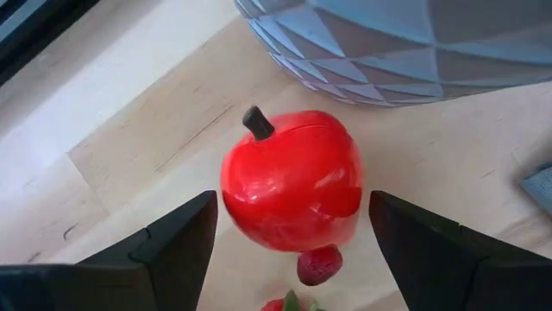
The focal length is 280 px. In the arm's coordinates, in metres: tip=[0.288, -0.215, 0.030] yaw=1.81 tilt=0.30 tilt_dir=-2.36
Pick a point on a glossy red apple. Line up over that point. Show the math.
Glossy red apple: pixel (291, 192)
Where the gripper would land: (301, 201)
Offset right in the image ≈ -0.002 m
Offset up in the image ≈ 0.009 m
Image right, in the arm's axes = (cos(yaw), sin(yaw)) = (cos(1.81), sin(1.81)) = (-0.237, 0.972)
Image up, in the arm's axes = (-sin(yaw), cos(yaw)) = (-0.972, -0.237)
Move = offset right × image right + offset up × image up = -0.002 × (-0.237, 0.972) + 0.009 × (-0.972, -0.237) = (-0.008, -0.004) m
New position = tip + move = (0.288, -0.215) + (-0.008, -0.004) = (0.280, -0.219) m
Length of the move = √((-0.008)² + (-0.004)²) = 0.009 m
Lined up to begin with (within 0.02 m)? 0.009 < 0.02, so yes
